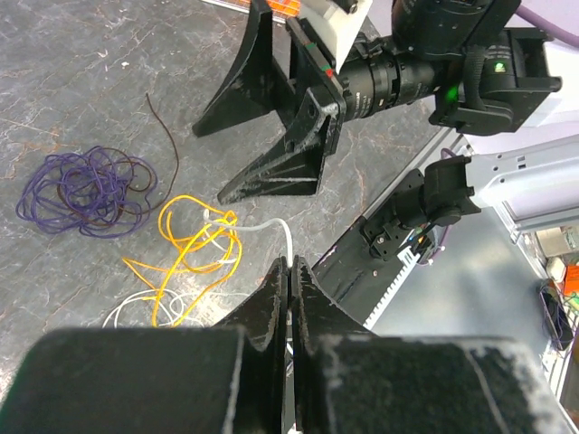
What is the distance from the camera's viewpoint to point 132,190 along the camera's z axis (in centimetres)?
39.7

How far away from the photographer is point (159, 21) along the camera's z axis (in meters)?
0.465

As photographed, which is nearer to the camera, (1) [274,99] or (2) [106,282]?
(1) [274,99]

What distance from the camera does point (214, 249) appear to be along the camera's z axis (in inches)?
16.98

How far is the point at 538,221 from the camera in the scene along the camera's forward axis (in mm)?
772

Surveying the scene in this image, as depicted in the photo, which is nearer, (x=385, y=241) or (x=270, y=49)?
(x=270, y=49)

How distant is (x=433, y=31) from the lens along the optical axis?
0.230m

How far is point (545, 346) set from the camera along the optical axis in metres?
0.751

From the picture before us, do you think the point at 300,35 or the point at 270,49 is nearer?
the point at 300,35

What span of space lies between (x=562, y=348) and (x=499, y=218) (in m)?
0.312

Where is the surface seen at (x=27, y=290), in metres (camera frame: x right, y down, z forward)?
(-0.250, 0.068, 0.328)

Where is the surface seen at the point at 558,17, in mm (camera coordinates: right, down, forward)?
(425, -323, 568)

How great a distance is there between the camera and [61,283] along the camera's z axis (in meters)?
0.343

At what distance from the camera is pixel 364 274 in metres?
0.538

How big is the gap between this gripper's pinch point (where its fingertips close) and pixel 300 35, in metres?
0.170

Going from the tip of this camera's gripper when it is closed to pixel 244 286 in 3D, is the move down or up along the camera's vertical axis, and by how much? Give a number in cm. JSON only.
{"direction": "down", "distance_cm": 6.5}

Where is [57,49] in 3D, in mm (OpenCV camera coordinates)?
(-265, -188, 391)

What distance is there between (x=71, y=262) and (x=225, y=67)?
0.325 meters

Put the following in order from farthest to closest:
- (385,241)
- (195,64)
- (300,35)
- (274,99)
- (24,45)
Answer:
1. (385,241)
2. (195,64)
3. (24,45)
4. (274,99)
5. (300,35)

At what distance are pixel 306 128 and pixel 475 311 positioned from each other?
589 mm

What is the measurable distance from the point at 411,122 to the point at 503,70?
0.444 metres

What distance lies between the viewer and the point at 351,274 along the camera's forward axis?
528 mm

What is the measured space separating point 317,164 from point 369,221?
1.045ft

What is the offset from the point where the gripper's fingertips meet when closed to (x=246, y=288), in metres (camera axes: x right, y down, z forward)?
(-0.058, 0.069, 0.292)

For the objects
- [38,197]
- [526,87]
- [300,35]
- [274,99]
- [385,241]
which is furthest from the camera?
[385,241]

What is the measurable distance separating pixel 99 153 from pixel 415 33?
338 millimetres

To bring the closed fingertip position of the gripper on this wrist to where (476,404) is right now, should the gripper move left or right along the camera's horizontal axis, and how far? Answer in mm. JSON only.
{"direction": "right", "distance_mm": 18}
